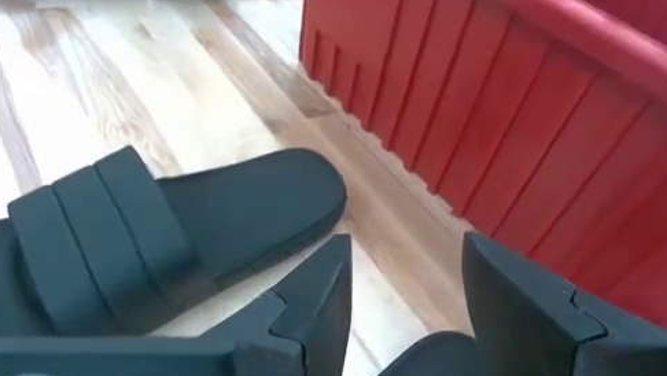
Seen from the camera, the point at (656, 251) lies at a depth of 10.1 in.
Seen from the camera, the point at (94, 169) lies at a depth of 10.6 in.
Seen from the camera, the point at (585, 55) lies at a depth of 9.5 in.
